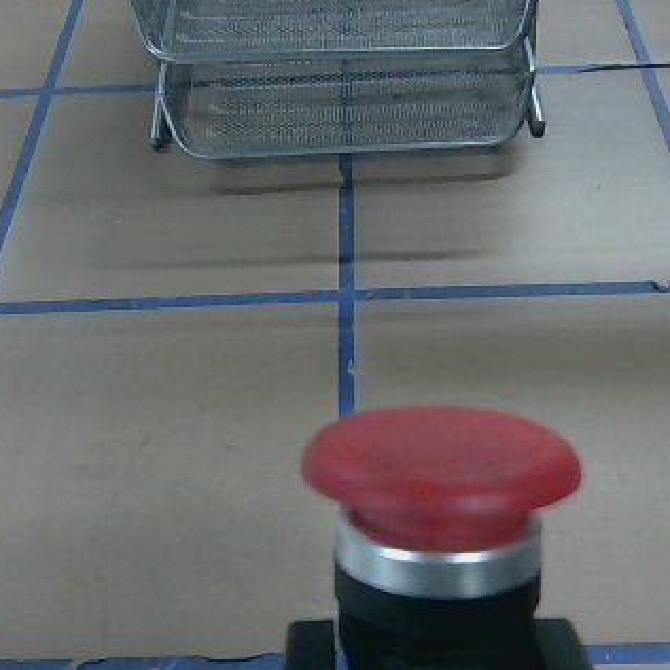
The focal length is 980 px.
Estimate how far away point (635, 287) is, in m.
0.624
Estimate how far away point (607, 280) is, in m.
0.629
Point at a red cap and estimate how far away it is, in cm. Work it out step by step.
Location: (433, 478)
Edge pixels: (303, 470), (576, 486)
Apparent size = sqrt((576 - 303)^2 + (486 - 470)^2) = 273 px
Real size ≈ 3.7 cm
Depth = focal length * real size / apparent size = 980 * 3.7 / 273 = 13.3 cm
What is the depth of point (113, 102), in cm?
77.5
